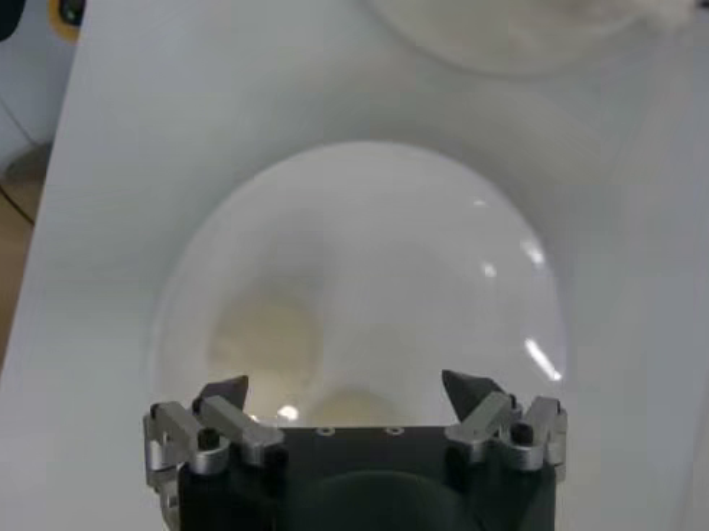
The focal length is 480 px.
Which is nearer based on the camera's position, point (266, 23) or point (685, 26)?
point (266, 23)

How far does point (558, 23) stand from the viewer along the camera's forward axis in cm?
39.9

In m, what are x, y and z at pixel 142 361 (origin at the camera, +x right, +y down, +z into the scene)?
(-0.146, 0.066, 0.316)

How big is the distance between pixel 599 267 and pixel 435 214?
0.168 m

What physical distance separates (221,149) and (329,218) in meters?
0.090

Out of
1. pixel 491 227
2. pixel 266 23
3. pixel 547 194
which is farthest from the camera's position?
pixel 547 194

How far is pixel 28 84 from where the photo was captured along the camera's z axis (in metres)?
0.728

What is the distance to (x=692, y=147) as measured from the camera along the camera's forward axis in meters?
0.444

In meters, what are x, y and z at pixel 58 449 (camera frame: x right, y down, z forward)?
(-0.198, 0.123, 0.302)

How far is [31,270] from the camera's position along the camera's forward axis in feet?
0.967

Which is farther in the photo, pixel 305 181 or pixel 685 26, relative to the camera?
pixel 685 26

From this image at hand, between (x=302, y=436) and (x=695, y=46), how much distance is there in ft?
1.623

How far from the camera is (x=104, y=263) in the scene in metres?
0.307

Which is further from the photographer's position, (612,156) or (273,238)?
(612,156)

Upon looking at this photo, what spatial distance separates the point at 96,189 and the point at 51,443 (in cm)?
17.2

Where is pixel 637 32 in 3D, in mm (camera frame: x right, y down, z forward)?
(243, -200, 424)

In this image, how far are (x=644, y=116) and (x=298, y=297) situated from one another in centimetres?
34.2

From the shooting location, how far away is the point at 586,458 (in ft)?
1.400

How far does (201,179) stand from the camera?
1.064 ft

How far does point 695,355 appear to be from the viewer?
1.500 feet

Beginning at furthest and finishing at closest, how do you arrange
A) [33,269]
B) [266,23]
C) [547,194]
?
[547,194], [266,23], [33,269]

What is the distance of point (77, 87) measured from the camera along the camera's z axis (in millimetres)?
300

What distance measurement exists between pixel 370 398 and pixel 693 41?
0.424 meters
